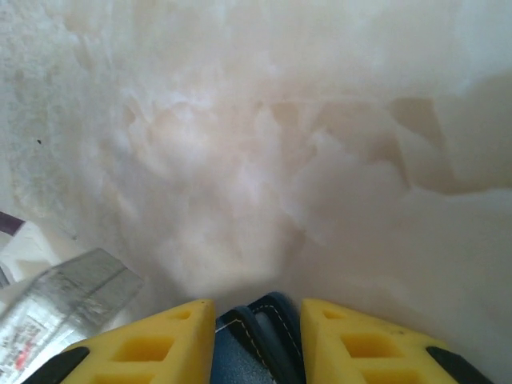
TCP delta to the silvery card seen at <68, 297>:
left 0.06 m, up 0.00 m, forward 0.00 m
